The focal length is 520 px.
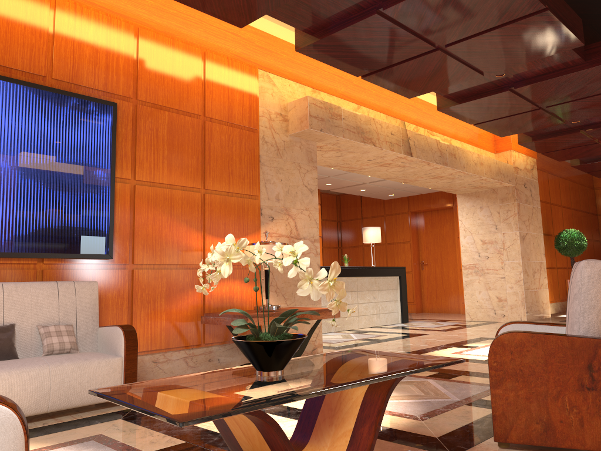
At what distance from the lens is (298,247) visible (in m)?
2.11

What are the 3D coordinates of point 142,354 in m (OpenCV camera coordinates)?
(-1.47, 1.39, 4.82)

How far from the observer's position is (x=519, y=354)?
2.69 meters

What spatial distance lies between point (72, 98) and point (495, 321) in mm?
9022

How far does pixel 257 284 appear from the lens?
19.3ft

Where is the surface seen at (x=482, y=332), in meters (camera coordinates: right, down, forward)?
(2.95, 2.08, 8.44)

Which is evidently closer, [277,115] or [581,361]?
[581,361]

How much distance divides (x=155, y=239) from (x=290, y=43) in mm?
3300

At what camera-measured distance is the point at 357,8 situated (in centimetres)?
482

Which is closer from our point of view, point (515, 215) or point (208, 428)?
point (208, 428)

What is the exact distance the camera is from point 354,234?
15.2 metres

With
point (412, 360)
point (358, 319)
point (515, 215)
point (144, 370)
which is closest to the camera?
point (412, 360)

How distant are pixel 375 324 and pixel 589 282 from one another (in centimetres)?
756

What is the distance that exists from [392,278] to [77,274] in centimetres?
722

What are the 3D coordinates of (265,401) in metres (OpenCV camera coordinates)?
(-0.12, 0.66, 1.73)

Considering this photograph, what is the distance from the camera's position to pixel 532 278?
1075 centimetres

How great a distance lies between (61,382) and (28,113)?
2184 mm

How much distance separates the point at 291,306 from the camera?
20.6ft

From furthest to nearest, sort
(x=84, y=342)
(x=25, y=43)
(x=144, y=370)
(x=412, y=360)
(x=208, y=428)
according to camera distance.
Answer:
(x=144, y=370) > (x=25, y=43) > (x=84, y=342) > (x=208, y=428) > (x=412, y=360)

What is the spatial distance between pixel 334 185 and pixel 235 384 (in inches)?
367

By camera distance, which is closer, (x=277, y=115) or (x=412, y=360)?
(x=412, y=360)

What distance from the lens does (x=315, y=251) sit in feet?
22.0

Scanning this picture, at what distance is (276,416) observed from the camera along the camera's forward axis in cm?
348
